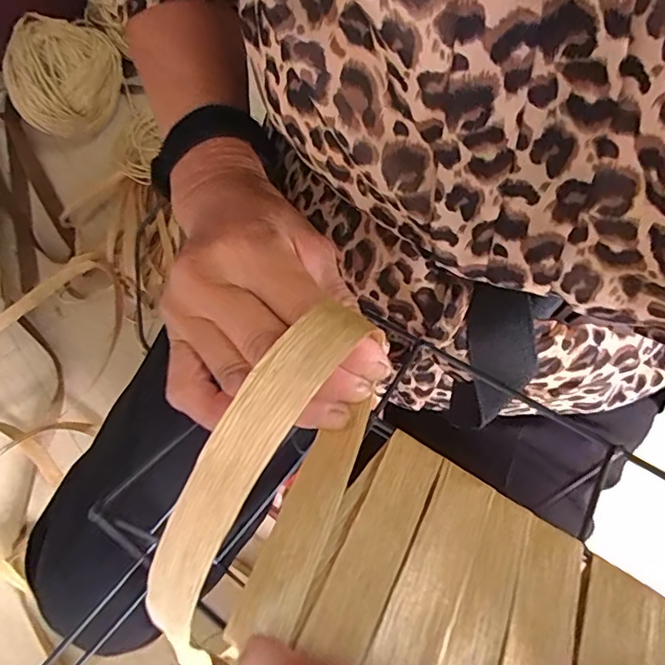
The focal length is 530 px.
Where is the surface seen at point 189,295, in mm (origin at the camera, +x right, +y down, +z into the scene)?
(-62, -17, 228)

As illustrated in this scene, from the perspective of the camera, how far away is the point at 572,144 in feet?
0.549

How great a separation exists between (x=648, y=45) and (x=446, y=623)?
0.629 feet

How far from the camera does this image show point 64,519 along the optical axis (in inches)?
15.15

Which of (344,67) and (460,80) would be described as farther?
(344,67)

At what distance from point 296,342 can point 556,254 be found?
99 millimetres

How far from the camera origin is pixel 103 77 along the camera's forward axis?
76.6cm

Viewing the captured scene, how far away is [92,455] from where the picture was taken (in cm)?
41.4

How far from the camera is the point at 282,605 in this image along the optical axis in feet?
0.673

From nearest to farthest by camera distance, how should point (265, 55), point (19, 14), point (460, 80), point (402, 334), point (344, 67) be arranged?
1. point (460, 80)
2. point (344, 67)
3. point (265, 55)
4. point (402, 334)
5. point (19, 14)

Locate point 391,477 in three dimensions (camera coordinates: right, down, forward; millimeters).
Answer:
(24, 58, 228)

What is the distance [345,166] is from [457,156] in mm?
56

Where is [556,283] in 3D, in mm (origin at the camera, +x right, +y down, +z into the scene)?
(84, -20, 204)

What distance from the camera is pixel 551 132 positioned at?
0.548 feet

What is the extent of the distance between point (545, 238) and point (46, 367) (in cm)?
79.6

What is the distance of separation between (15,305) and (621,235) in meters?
0.802

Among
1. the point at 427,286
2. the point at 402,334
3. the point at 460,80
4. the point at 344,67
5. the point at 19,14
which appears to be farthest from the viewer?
the point at 19,14

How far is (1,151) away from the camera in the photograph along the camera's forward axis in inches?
34.47

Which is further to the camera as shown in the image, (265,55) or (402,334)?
(402,334)

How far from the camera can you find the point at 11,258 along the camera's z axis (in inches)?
32.24

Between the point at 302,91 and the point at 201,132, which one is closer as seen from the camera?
the point at 302,91

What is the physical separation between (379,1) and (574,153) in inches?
3.09

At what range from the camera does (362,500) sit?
229 mm
